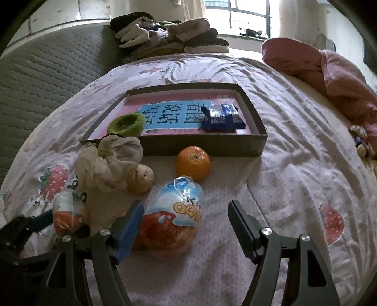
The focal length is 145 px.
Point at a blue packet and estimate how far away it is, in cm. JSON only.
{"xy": [224, 117], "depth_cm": 20.2}
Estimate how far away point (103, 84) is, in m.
0.54
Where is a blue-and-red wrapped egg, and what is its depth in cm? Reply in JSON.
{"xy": [174, 216], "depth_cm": 10.2}
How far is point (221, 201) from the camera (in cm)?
15.1
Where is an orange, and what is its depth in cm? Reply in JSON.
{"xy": [193, 163], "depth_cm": 15.4}
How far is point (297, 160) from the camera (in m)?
0.18
